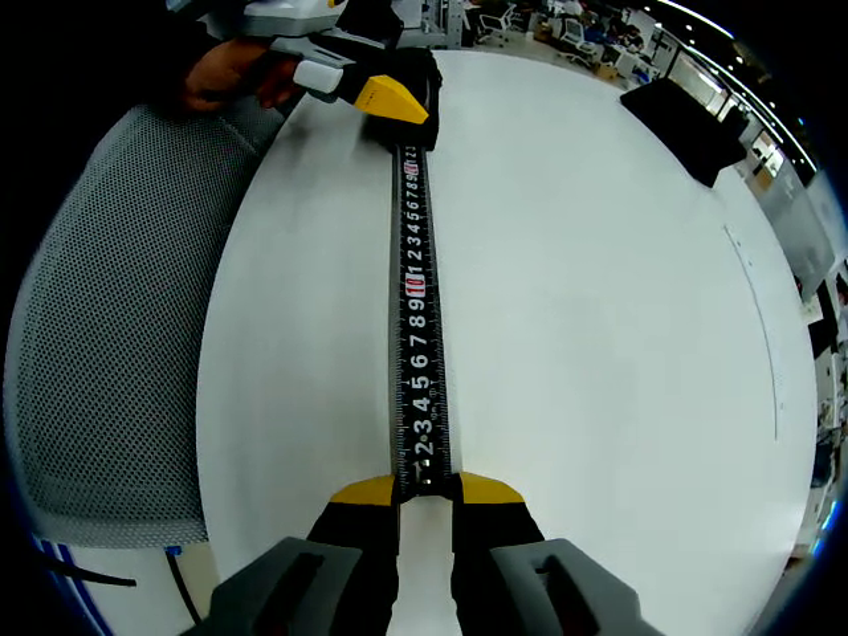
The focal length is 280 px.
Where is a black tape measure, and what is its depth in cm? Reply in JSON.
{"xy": [422, 431], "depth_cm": 11.5}
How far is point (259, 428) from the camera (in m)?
0.130
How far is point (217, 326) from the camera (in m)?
0.147
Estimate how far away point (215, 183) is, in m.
0.175
